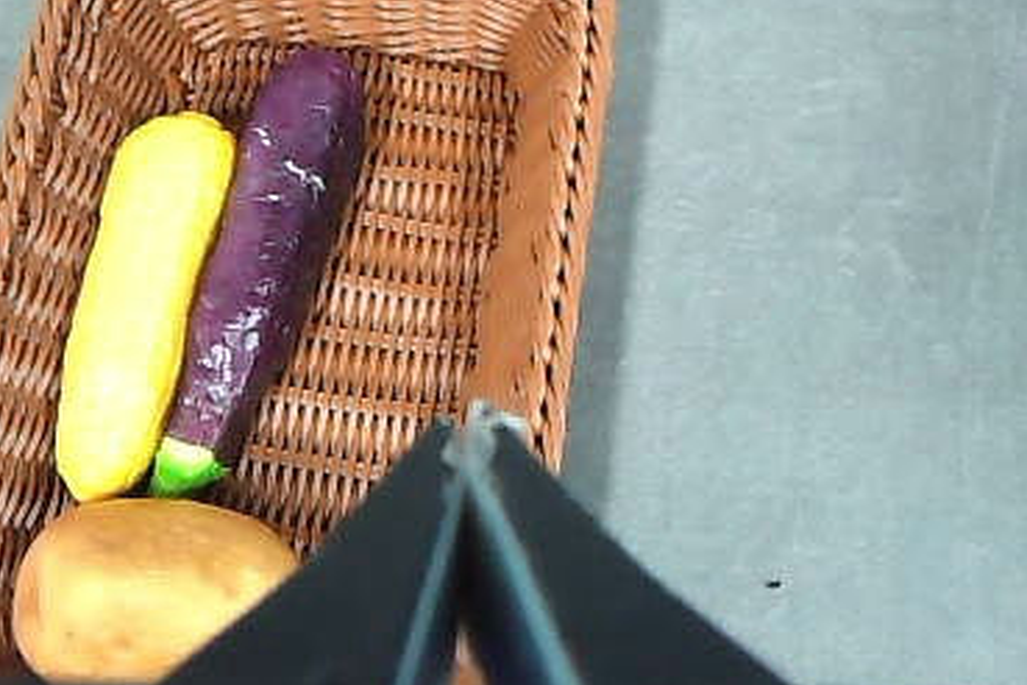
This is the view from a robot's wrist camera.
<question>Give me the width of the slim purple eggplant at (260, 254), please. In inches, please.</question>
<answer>I'd estimate 1.4 in.</answer>
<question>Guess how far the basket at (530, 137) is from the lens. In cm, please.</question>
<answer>I'd estimate 44.2 cm.</answer>
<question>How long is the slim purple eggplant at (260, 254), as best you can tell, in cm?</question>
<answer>It's 14.3 cm long.</answer>
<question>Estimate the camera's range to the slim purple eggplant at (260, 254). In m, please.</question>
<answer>About 0.412 m.</answer>
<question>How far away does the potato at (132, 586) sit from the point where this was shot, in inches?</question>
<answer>It's roughly 14.1 in from the lens.</answer>
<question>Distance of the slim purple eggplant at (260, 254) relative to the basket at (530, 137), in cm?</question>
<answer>About 10.3 cm, straight-line.</answer>
